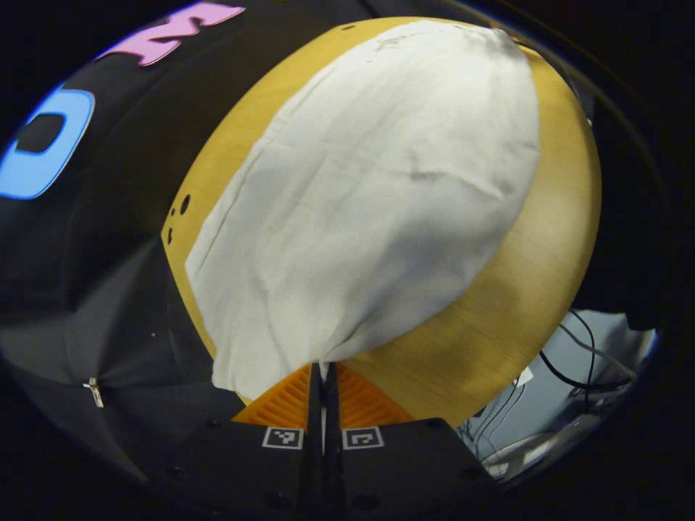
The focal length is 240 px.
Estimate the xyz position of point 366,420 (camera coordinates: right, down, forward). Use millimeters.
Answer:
(10, 77, 76)

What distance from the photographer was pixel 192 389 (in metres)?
0.392

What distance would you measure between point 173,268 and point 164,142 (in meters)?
0.376

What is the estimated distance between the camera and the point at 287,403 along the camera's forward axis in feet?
0.288

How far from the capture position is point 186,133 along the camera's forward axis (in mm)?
413

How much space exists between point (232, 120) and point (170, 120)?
0.560 feet

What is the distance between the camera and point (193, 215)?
15.07 inches

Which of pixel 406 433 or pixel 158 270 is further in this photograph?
pixel 158 270

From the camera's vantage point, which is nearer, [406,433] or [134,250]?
[406,433]

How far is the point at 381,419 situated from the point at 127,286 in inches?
26.83

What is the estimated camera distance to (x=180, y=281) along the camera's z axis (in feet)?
1.169

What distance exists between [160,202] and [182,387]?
22.71 inches

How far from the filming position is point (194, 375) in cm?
41.9

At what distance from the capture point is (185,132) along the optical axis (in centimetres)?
40.9

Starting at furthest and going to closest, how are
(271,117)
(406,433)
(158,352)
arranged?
(158,352), (271,117), (406,433)

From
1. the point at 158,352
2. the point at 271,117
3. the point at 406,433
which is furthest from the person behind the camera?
the point at 158,352

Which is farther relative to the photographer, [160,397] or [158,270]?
[158,270]

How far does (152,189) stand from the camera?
424 mm

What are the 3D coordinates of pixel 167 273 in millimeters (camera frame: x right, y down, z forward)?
(-513, 39, 518)

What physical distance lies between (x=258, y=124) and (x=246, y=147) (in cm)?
6.8

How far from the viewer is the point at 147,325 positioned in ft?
1.393

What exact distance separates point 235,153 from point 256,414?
0.437 metres

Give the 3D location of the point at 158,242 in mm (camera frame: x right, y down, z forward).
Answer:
(-552, -64, 512)
